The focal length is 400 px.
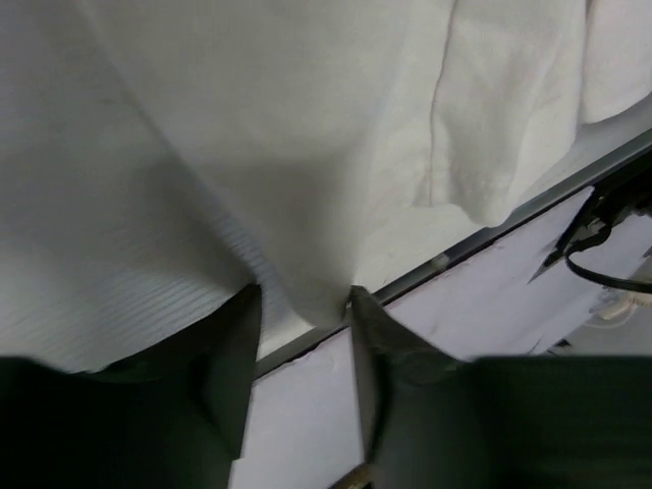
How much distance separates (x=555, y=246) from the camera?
0.314m

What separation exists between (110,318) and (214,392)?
0.173 feet

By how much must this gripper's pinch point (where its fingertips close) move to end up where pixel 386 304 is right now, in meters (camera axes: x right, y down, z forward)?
(0.042, 0.013, 0.065)

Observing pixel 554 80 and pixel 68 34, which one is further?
pixel 554 80

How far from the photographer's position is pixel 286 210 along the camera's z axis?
12.0 cm

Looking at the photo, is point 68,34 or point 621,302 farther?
point 621,302

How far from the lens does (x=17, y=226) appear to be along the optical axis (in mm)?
86

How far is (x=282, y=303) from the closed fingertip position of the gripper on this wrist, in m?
0.018

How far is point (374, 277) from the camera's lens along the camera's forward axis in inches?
7.56

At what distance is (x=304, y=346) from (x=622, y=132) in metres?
0.225

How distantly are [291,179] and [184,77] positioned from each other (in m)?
0.040

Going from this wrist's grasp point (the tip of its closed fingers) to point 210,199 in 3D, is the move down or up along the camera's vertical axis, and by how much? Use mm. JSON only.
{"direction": "up", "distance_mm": 30}

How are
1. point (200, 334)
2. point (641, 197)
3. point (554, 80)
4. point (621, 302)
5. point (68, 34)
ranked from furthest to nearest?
point (621, 302), point (641, 197), point (554, 80), point (200, 334), point (68, 34)

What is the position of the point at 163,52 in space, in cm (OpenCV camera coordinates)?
(-3.0, -3.8, 7.6)

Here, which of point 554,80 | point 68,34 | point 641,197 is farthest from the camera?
point 641,197

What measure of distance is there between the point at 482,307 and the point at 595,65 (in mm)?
214

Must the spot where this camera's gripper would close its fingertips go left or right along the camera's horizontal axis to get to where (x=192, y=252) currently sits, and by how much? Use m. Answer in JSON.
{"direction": "left", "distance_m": 0.032}

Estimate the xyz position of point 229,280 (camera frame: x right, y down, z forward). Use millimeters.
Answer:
(-30, 11, 136)

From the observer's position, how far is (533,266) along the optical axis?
32.0cm

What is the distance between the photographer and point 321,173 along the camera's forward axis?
0.115 metres

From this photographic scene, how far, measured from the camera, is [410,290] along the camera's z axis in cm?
21.9

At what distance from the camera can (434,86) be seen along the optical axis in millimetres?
121

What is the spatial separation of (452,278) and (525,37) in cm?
15.1

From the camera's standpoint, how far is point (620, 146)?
250mm

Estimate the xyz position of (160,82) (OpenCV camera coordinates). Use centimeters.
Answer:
(-3.2, -3.4, 8.0)

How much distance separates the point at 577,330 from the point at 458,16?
98.8 centimetres

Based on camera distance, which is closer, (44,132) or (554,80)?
(44,132)
